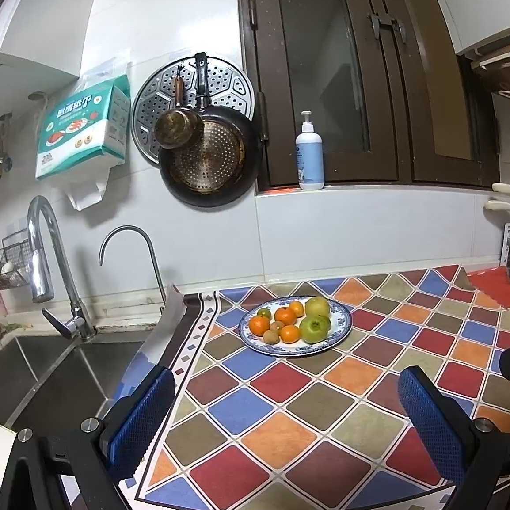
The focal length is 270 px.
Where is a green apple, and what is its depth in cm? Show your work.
Position in the image: (312, 328)
Edges: (299, 329), (328, 329)
Size in the image = 328 - 299 = 29 px
True size ≈ 4.9 cm
Distance = focal length · true size / size in the image = 270 · 4.9 / 29 = 45.6 cm
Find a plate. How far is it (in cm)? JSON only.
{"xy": [342, 322], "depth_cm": 50.8}
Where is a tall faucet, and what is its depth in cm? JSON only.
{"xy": [79, 324], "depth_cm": 53.9}
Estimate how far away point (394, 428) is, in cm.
28.2
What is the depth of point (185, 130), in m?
0.420
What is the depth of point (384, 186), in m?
0.605
